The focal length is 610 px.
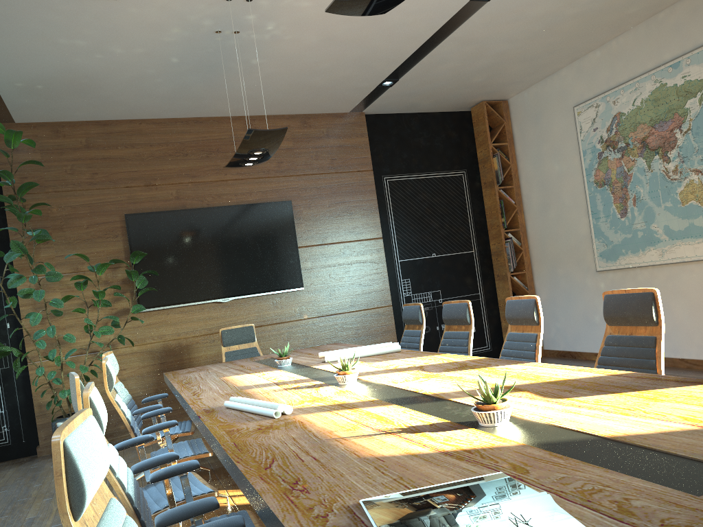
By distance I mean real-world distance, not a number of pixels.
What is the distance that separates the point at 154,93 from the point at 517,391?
543 cm

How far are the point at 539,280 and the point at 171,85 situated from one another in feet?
17.9

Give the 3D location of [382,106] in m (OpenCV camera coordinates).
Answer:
(0.41, -2.49, 8.18)

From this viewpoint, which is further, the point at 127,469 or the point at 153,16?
the point at 153,16

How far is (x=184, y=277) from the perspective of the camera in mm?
7297

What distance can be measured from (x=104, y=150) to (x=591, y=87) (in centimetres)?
580

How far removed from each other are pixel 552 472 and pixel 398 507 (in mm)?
433

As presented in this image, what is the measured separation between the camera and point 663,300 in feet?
21.9

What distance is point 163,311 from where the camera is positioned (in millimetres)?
7263

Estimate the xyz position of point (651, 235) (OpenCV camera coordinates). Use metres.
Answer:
(3.31, -0.62, 6.69)

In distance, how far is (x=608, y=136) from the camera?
7.08 metres

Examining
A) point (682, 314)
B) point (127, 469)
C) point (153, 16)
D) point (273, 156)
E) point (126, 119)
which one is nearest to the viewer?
point (127, 469)

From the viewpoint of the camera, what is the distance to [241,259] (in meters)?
7.56

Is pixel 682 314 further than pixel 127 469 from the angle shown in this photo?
Yes

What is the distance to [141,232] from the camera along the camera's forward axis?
7146mm

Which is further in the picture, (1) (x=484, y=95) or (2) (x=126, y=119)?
(1) (x=484, y=95)

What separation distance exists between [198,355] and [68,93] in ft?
10.5

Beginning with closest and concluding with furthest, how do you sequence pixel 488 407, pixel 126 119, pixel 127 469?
pixel 488 407 → pixel 127 469 → pixel 126 119

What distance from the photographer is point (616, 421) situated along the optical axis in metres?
1.96

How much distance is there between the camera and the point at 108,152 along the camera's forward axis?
713 centimetres

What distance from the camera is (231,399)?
3315mm

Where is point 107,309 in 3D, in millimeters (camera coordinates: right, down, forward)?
(-2829, 211, 7049)

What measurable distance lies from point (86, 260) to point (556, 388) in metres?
5.33
